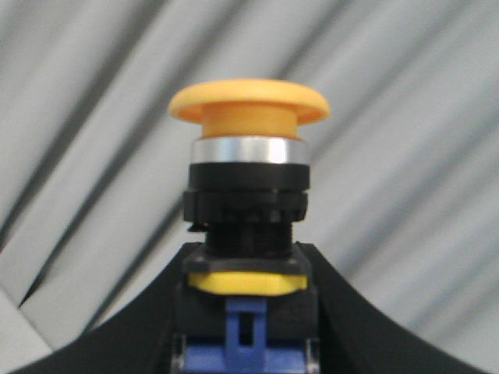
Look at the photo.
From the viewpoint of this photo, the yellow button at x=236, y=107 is 89 millimetres away.
